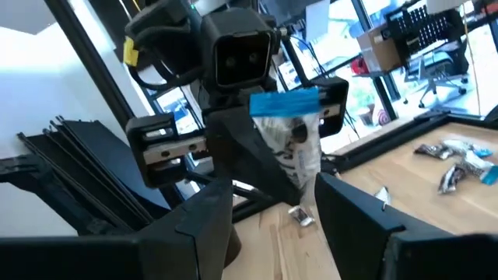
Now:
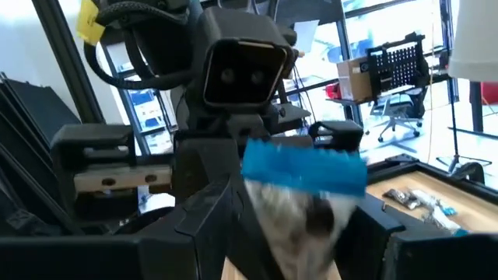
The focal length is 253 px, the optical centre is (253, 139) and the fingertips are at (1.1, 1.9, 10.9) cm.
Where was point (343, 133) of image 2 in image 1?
[332, 86]
